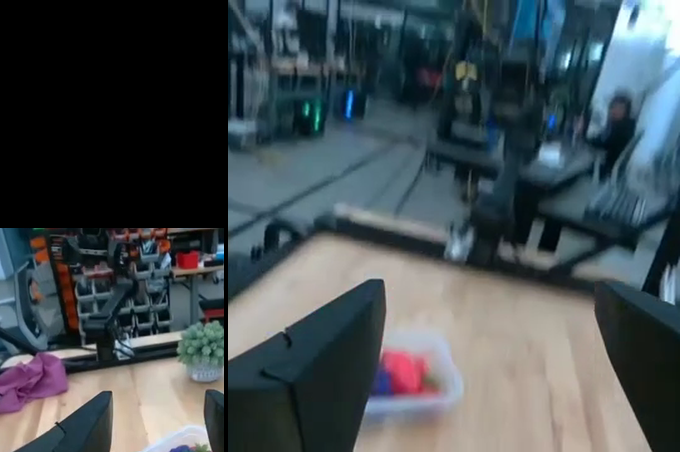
1. Quick one: the spot at (x=205, y=338) nearer the lens than the spot at (x=1, y=329)?
yes
2. Which of these is closer to the viewer: the spot at (x=93, y=387) or the spot at (x=0, y=233)? Answer in a sentence.
The spot at (x=93, y=387) is nearer.
3. Checking: how far is the spot at (x=93, y=387) from the spot at (x=205, y=338)? Answer in a sentence.
I get 32 centimetres.
4. farther from camera: the spot at (x=88, y=257) or the spot at (x=206, y=290)? Answer in a sentence.
The spot at (x=206, y=290) is more distant.
